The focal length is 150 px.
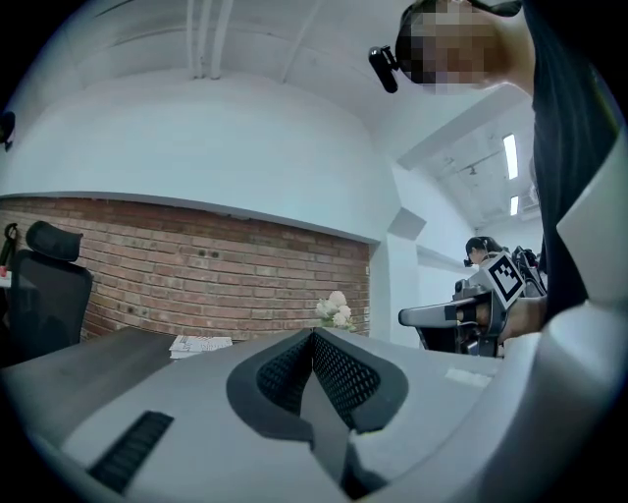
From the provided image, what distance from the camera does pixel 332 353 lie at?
0.07m

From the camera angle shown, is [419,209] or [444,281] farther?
[444,281]

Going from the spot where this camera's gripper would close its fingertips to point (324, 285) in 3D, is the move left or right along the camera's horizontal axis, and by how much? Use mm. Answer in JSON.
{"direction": "right", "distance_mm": 66}

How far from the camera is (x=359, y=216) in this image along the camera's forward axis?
1.02 metres

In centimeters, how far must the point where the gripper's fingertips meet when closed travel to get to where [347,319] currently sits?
43.8

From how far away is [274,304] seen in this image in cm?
80.5

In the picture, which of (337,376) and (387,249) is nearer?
(337,376)

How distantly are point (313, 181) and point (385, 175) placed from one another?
0.63 metres

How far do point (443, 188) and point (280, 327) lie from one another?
11.574ft

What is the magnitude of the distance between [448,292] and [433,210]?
1325 millimetres

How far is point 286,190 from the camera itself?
81.8 centimetres

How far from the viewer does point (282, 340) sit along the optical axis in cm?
8.6

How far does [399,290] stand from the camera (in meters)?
0.98

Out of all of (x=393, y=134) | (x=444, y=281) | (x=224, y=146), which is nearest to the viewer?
(x=224, y=146)

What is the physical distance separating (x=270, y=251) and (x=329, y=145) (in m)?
0.98

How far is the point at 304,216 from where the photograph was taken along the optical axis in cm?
83.5

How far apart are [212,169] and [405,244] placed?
144.2 centimetres

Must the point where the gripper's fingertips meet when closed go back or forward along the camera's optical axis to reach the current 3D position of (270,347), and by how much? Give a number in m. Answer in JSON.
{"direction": "back", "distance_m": 0.034}

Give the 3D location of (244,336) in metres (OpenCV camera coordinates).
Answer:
(-0.364, 0.445, 0.698)

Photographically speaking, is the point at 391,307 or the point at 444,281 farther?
the point at 444,281

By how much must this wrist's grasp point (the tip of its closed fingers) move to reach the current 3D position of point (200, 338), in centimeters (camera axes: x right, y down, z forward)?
(-52.4, 33.9, 42.5)

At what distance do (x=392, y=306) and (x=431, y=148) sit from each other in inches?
52.47

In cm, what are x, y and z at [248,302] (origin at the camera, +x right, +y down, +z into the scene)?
(-34.7, 26.4, 74.9)

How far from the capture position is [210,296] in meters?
0.67

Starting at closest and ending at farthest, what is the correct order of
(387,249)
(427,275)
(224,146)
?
(224,146), (387,249), (427,275)

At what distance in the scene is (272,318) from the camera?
30.74 inches

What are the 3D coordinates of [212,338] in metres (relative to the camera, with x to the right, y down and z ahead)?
(-0.476, 0.404, 0.572)
